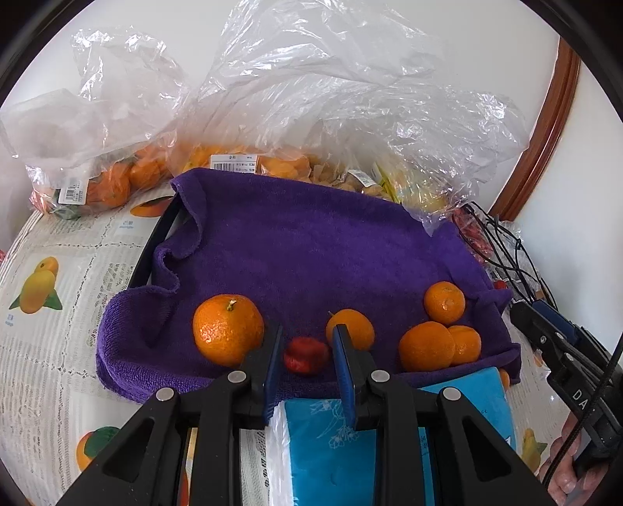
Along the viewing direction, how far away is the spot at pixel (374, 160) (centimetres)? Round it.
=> Approx. 25 cm.
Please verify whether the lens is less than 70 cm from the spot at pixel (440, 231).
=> Yes.
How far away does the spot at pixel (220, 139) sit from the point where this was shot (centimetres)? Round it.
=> Approx. 21 cm.
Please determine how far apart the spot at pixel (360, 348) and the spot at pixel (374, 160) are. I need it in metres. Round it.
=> Approx. 0.21 m.
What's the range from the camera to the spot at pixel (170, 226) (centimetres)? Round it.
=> Approx. 18 cm.
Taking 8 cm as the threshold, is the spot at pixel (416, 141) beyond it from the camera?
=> Yes.
